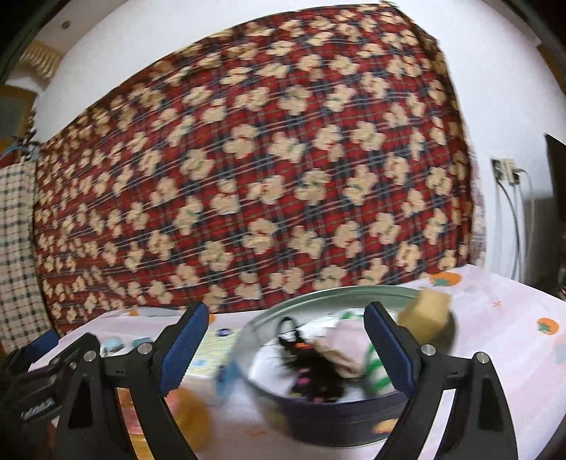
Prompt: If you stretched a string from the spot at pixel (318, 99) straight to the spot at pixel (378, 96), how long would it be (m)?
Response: 0.145

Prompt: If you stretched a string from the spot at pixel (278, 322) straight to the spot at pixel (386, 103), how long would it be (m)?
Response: 0.518

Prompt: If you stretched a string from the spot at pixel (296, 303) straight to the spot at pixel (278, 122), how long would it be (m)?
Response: 0.368

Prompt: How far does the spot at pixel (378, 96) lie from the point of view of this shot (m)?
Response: 0.386

